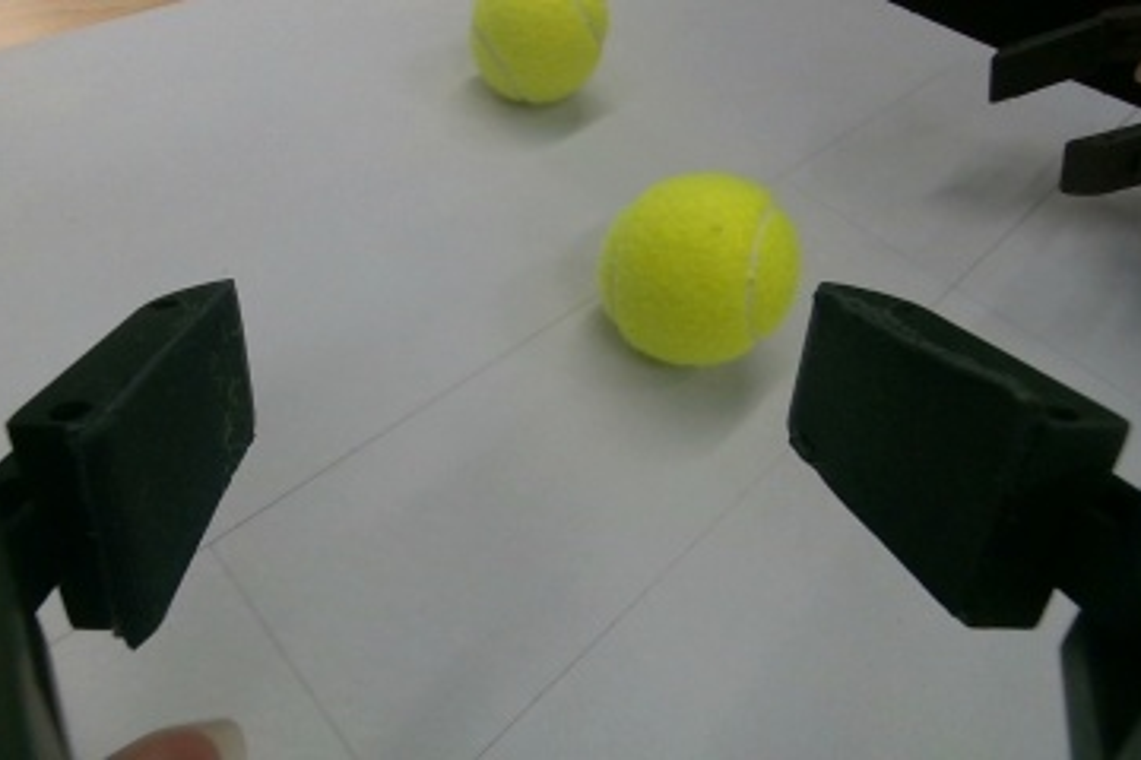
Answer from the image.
Question: Does the tennis ball near (x=698, y=261) fit in 150 millimetres of space side to side?
Answer: Yes.

